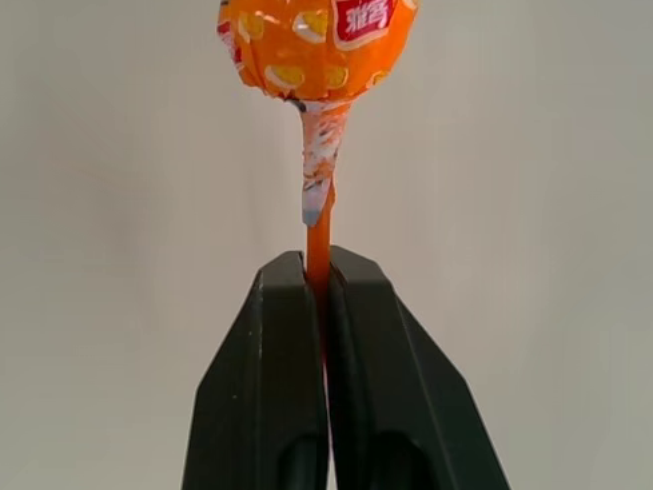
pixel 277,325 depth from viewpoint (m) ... 0.07
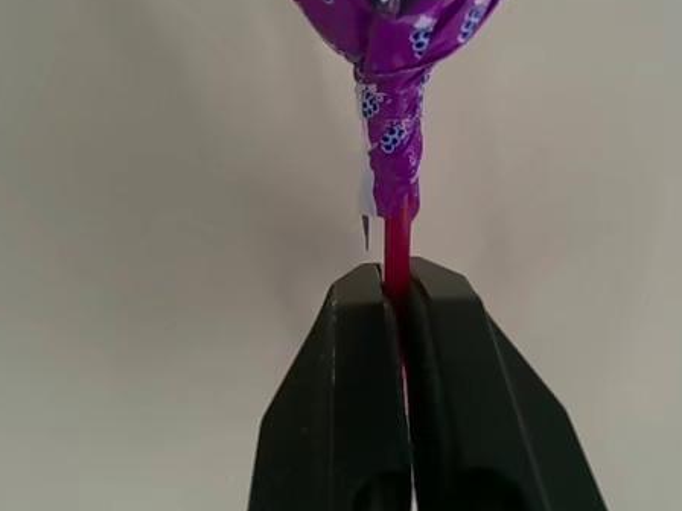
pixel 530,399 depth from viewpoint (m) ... 0.07
